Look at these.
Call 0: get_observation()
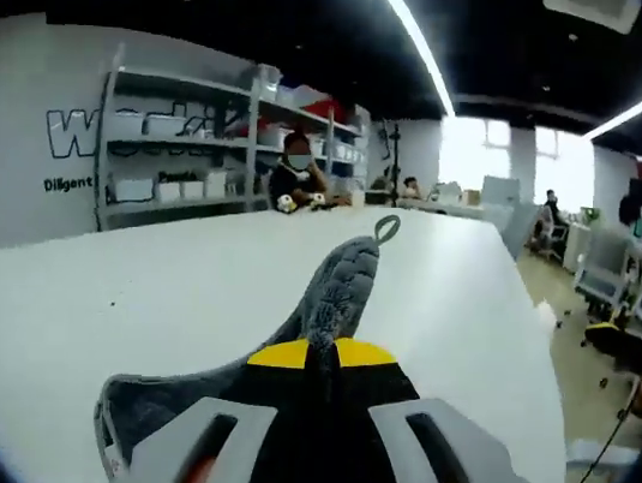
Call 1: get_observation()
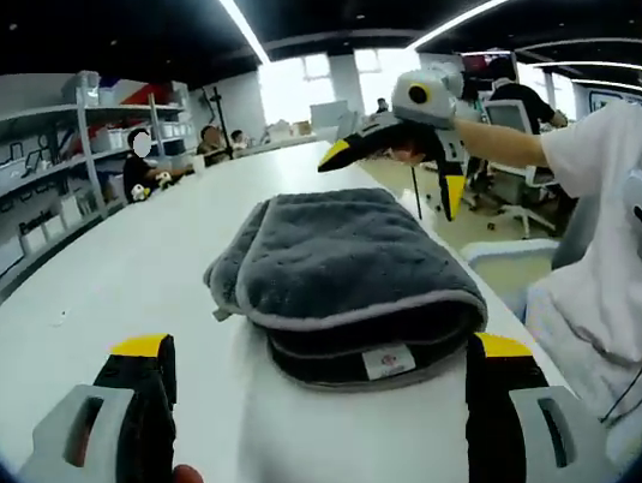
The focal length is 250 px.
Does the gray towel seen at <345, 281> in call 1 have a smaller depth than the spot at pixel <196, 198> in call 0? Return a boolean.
True
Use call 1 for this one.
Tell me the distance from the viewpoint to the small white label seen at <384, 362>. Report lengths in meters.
0.14 meters.
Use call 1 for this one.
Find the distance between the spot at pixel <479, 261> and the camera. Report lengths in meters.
0.45 meters.
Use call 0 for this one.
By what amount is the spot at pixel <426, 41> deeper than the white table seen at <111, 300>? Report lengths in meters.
1.62 meters.
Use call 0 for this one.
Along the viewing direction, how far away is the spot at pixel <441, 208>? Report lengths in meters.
2.73 meters.
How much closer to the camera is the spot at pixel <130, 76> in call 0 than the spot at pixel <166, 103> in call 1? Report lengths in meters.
2.51 meters.
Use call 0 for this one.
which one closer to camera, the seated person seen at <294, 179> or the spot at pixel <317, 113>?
The seated person seen at <294, 179>.
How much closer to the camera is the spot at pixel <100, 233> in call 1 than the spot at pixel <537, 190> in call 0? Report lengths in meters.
3.29 meters.
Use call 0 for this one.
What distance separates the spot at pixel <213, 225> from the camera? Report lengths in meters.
0.93 meters.
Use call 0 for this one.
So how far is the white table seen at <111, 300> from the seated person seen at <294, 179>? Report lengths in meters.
1.80 meters.
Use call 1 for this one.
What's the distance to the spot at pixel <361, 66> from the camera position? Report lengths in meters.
5.01 meters.
